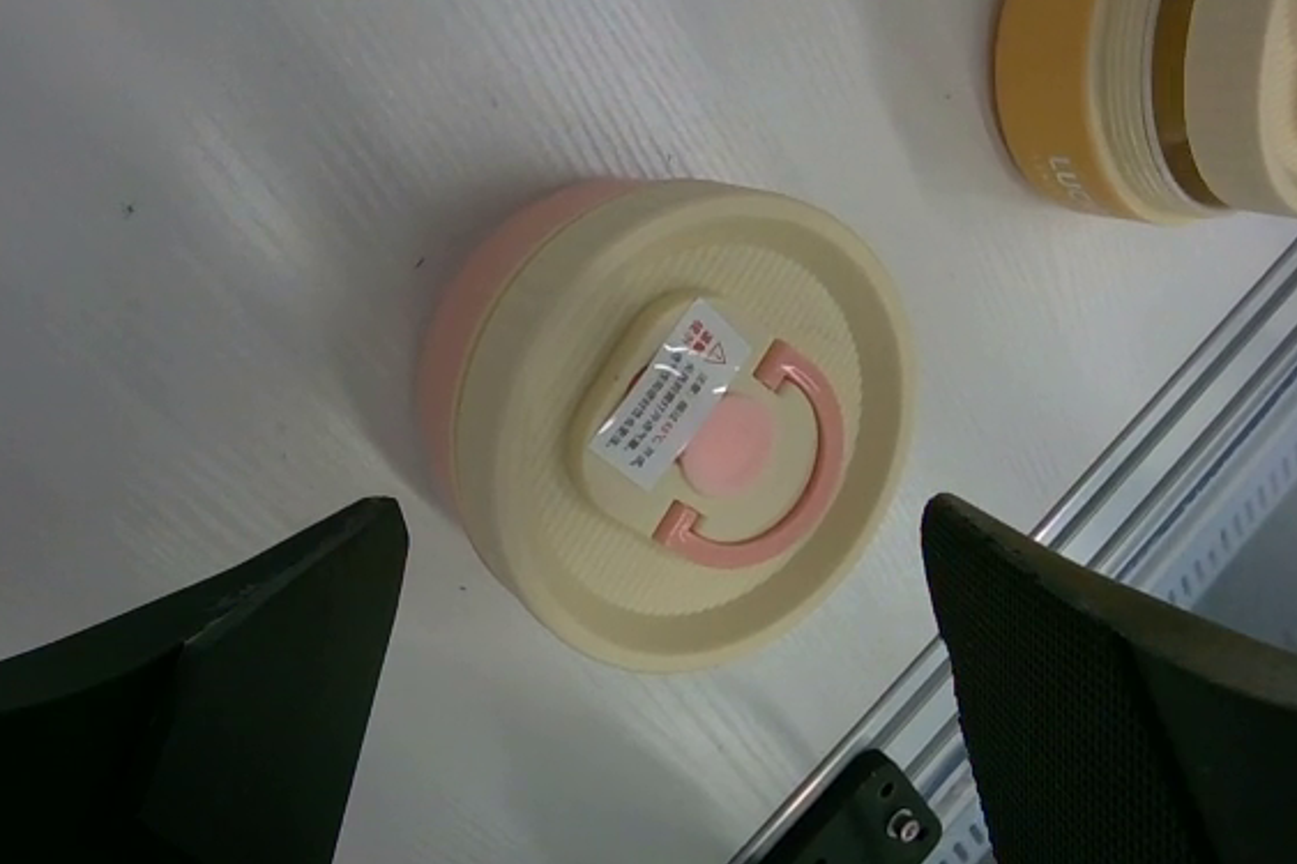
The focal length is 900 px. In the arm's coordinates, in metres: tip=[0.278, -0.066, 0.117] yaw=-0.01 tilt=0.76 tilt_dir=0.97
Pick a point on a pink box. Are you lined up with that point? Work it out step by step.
Pink box: pixel (676, 452)
Spot straight below the gripper: (555, 446)
Offset right in the image ≈ 0.027 m
Offset up in the image ≈ -0.004 m
Image right, in the arm's axes = (cos(yaw), sin(yaw)) = (cos(-0.01), sin(-0.01)) = (1.000, -0.010)
Image up, in the arm's axes = (-sin(yaw), cos(yaw)) = (0.010, 1.000)
Move = offset right · image right + offset up · image up = 0.027 · (1.000, -0.010) + (-0.004) · (0.010, 1.000) = (0.027, -0.004) m
Target = tip + move = (0.278, -0.066) + (0.027, -0.004) = (0.305, -0.070) m
Distance to move = √(0.027² + (-0.004)²) = 0.027 m
Lined up (within 0.02 m)? 0.027 ≥ 0.02, so no
